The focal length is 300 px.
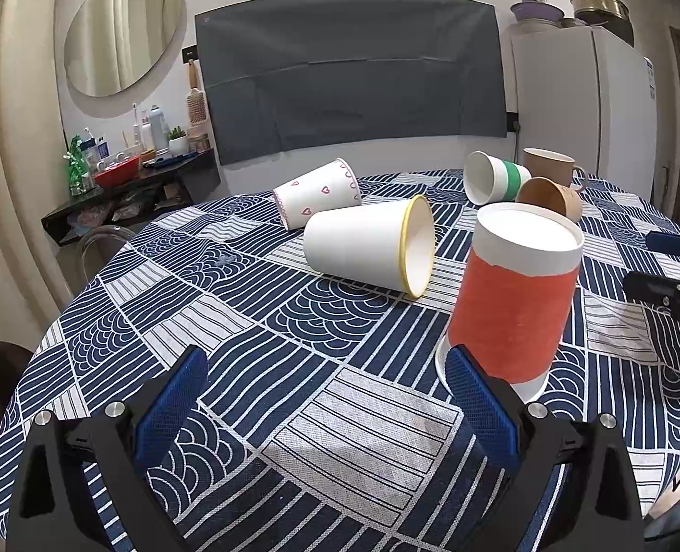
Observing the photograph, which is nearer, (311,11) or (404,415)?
(404,415)

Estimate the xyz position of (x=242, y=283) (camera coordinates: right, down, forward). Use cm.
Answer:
(-8.8, 0.7, 25.9)

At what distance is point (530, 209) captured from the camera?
0.409ft

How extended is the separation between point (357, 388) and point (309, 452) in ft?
0.152

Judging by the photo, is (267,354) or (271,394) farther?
(267,354)

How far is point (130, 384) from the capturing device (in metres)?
0.158

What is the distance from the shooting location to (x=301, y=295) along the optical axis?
23.6 centimetres

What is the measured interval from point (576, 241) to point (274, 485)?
170 millimetres

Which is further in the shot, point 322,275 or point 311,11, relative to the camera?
point 311,11

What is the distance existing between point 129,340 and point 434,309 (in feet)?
0.804

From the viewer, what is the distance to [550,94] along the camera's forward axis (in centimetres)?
73.5

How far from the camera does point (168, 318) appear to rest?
8.73 inches

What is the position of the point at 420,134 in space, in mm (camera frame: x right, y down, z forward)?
(304, -521, 979)

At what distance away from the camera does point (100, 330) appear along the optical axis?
0.687ft

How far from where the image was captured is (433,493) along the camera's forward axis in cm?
9.9

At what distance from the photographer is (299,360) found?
17.7 centimetres

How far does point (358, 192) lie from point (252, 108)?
0.786 m
